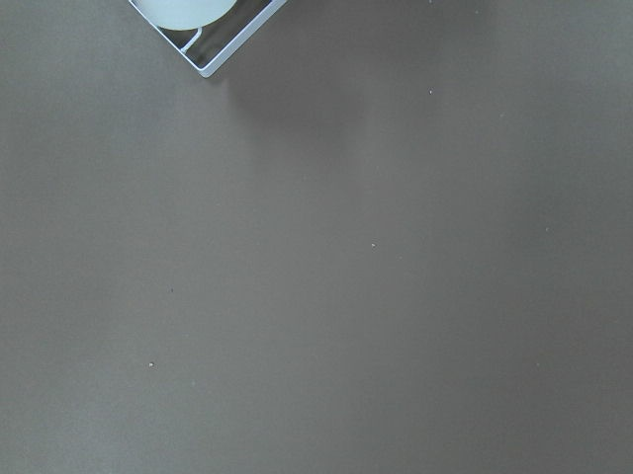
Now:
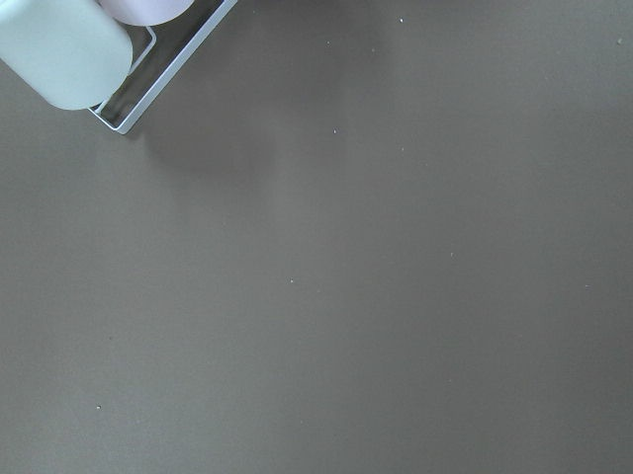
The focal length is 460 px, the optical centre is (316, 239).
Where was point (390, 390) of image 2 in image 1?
[470, 370]
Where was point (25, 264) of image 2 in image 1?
[88, 204]
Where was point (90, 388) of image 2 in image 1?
[144, 342]
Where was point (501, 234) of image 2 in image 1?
[601, 213]
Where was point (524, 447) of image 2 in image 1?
[612, 444]
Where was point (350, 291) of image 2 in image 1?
[434, 261]
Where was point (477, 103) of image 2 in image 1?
[583, 74]
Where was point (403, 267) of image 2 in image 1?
[493, 239]
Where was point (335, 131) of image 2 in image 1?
[431, 92]
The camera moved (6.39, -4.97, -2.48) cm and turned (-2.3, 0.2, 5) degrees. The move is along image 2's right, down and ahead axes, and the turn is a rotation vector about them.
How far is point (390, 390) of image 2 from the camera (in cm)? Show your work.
Same point in image 1: (470, 370)
Lens distortion: small
With the camera's turn undone = (470, 370) rotated by (2.3, -0.2, -5) degrees = (477, 337)
Disparity in x = 477 − 390 = 87 px
Pixels from centre = 477 − 316 = 161 px
Depth = (focal length × move right − pixels from centre × move ahead) / disparity = (460 × 6.39 − 161 × (-2.48)) / 87 = (2939.4 − (-399.28)) / 87 = 3338.68 / 87 = 38.4 cm
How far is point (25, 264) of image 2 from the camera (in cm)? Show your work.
Same point in image 1: (88, 204)
Lens distortion: small
With the camera's turn undone = (88, 204) rotated by (2.3, -0.2, -5) degrees = (82, 206)
Disparity in y = 206 − 264 = -58 px
Pixels from centre = 206 − 239 = -33 px
Depth = (focal length × move down − pixels from centre × move ahead) / disparity = (460 × (-4.97) − (-33) × (-2.48)) / (-58) = (-2286.2 − 81.84) / (-58) = -2368.04 / (-58) = 40.8 cm
